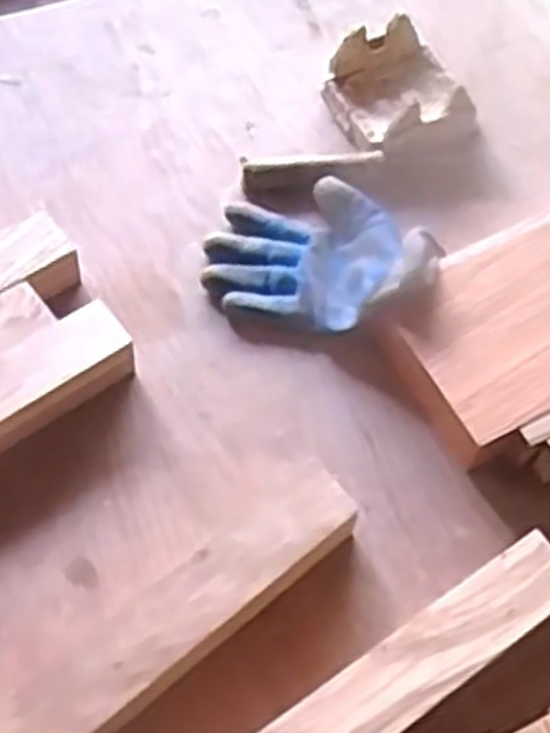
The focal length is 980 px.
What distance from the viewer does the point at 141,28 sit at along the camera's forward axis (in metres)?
0.90

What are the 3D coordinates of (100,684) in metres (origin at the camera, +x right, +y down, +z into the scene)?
(-0.095, 0.172, 0.563)

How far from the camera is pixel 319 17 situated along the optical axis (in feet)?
2.91

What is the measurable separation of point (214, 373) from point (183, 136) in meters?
0.23

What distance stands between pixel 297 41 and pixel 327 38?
1.12 inches

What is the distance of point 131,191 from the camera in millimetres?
789

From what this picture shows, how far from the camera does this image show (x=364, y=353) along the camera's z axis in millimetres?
696

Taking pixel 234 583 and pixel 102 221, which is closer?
pixel 234 583

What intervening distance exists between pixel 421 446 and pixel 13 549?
27.5cm

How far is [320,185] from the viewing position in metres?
0.77

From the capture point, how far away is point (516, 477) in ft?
2.18

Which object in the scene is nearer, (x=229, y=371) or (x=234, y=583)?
(x=234, y=583)

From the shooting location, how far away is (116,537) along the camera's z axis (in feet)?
2.12

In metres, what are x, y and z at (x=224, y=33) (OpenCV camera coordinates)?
(-0.048, -0.311, 0.887)

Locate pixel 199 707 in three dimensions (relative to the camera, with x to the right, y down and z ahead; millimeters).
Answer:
(-43, 195, 591)

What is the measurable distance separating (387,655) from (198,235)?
344 millimetres

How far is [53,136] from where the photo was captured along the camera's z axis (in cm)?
80.5

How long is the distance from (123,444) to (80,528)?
6.2 cm

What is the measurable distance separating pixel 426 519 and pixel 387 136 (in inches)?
12.48

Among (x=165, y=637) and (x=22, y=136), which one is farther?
(x=22, y=136)

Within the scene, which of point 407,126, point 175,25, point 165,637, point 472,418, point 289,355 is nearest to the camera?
point 165,637

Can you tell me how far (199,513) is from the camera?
2.126 feet

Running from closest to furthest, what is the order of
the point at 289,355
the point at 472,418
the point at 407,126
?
1. the point at 472,418
2. the point at 289,355
3. the point at 407,126
